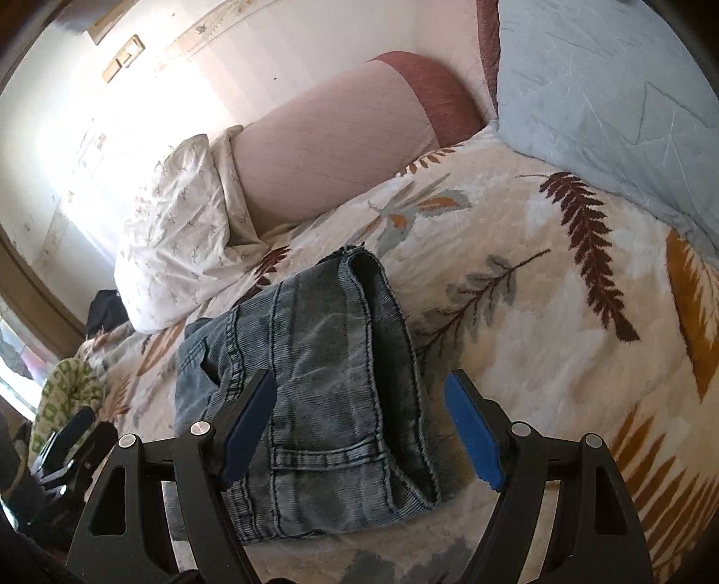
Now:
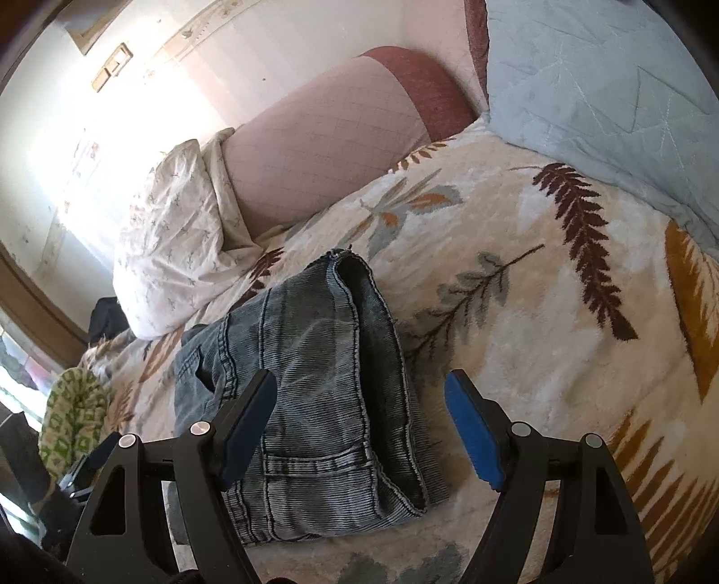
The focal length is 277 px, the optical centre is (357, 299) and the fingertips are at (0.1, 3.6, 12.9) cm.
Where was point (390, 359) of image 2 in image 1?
[402, 353]
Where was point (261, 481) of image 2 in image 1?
[268, 475]
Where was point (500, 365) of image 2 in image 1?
[510, 362]
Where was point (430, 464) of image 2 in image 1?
[441, 458]
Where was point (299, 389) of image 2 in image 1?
[310, 382]
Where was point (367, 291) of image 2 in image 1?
[379, 288]
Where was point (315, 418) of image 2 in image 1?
[326, 410]
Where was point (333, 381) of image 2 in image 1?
[346, 374]
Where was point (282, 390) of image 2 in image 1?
[293, 382]
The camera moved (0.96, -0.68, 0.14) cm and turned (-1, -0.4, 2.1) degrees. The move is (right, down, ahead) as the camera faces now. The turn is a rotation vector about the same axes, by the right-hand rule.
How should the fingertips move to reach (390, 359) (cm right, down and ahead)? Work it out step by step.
In image 1: (402, 353)
Lens distortion: small
With the camera's turn undone = (402, 353) rotated by (1, 0.4, -2.1) degrees = (406, 346)
Parallax in x = 406 − 390 = 16 px
Pixels from centre = 406 − 357 = 49 px
Depth = (focal length × move right − pixels from centre × move ahead) / parallax = (277 × 0.96 − 49 × 0.14) / 16 = (265.92 − 6.86) / 16 = 259.06 / 16 = 16.2 cm
Right of the camera = (x − centre x) × depth / focal length = (390 − 357) × 16.2 / 277 = 1.9 cm
Down from the camera = (y − centre y) × depth / focal length = (359 − 299) × 16.2 / 277 = 3.5 cm
From the fingertips = (right, down, depth) − fingertips = (1.9, 3.5, 16.2) − (0.1, 3.6, 12.9) = (1.8, -0.1, 3.3) cm
Between the fingers? no
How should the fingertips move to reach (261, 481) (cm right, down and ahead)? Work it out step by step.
In image 1: (268, 475)
Lens distortion: too large to triangulate
Depth ≈ 12.3 cm
Right of the camera ≈ -5.3 cm
Down from the camera ≈ 10.2 cm
From the fingertips = (right, down, depth) − fingertips = (-5.3, 10.2, 12.3) − (0.1, 3.6, 12.9) = (-5.4, 6.6, -0.6) cm
Between the fingers? no
